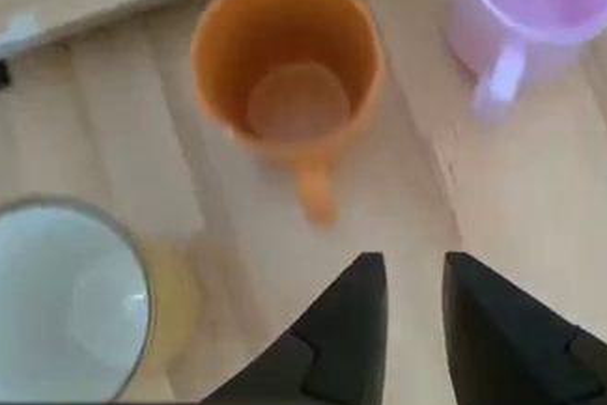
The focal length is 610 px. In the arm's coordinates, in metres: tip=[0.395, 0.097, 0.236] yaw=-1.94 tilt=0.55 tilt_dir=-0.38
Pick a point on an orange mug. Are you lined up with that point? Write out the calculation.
Orange mug: pixel (290, 64)
Where the gripper would land: (377, 285)
Gap right in the picture ≈ -0.054 m
Gap up in the picture ≈ 0.131 m
Picture right, in the arm's axes = (cos(yaw), sin(yaw)) = (cos(-1.94), sin(-1.94)) = (-0.361, -0.933)
Picture up, in the arm's axes = (-sin(yaw), cos(yaw)) = (0.933, -0.361)
Move = gap right * picture right + gap up * picture up = -0.054 * (-0.361, -0.933) + 0.131 * (0.933, -0.361) = (0.142, 0.003) m
Goal = tip + move = (0.395, 0.097) + (0.142, 0.003) = (0.537, 0.100) m
Distance to move = sqrt(0.142^2 + 0.003^2) = 0.142 m
Lined up (within 0.02 m)? 0.142 >= 0.02, so no
